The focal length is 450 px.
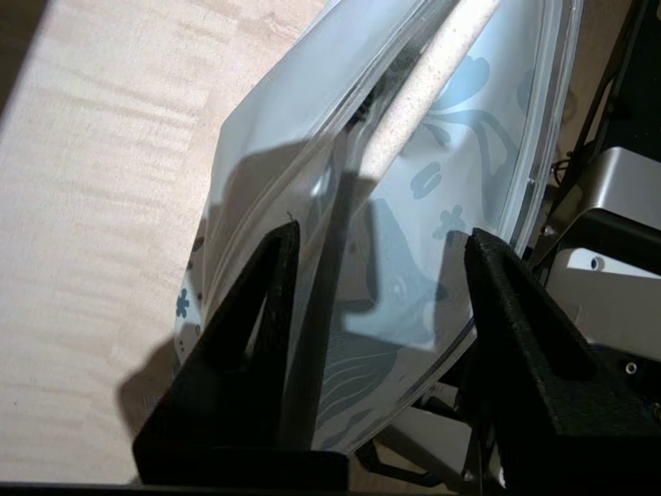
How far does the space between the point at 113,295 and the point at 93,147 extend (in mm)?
68

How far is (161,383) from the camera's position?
0.210 m

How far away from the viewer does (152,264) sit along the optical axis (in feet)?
0.691

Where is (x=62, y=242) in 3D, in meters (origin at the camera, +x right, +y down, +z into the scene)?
(-0.120, -0.002, 0.204)

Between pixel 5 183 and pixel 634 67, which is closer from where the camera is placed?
pixel 5 183

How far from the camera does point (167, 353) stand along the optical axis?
8.33 inches

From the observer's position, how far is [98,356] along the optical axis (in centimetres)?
20.7

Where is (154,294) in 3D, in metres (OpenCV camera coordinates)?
(-0.081, 0.022, 0.211)

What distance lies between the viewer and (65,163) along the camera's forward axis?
20.5cm

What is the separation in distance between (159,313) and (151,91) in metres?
0.103

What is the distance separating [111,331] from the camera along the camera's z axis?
20.8 centimetres

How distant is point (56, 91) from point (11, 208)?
5.6 centimetres

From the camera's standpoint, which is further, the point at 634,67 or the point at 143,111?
the point at 634,67

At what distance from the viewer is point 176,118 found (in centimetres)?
21.3

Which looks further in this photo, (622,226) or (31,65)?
(622,226)

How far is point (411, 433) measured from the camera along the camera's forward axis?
705 mm

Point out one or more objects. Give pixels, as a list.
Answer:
- pale toothbrush [417, 90]
- blue-printed bag [427, 179]

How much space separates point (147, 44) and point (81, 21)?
0.098ft
